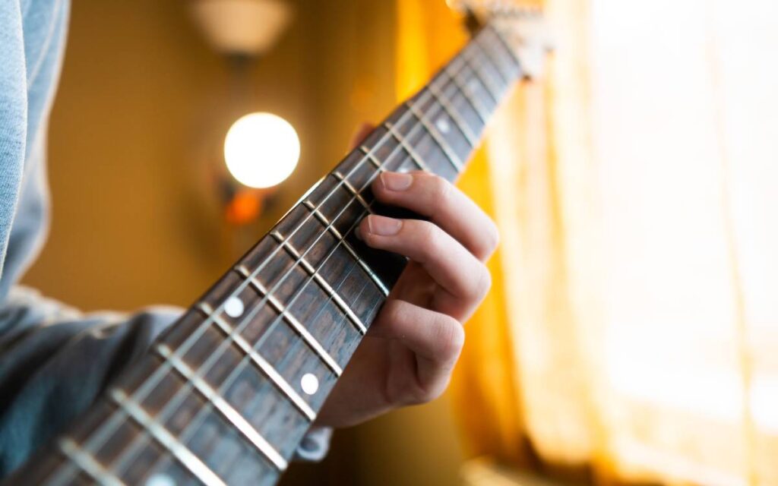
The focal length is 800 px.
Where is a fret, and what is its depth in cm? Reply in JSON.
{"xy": [225, 408], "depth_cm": 23.6}
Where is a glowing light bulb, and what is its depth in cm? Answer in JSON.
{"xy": [261, 149], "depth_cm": 99.3}
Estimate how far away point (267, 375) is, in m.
0.249
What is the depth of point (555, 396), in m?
0.606
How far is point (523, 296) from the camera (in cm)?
63.6
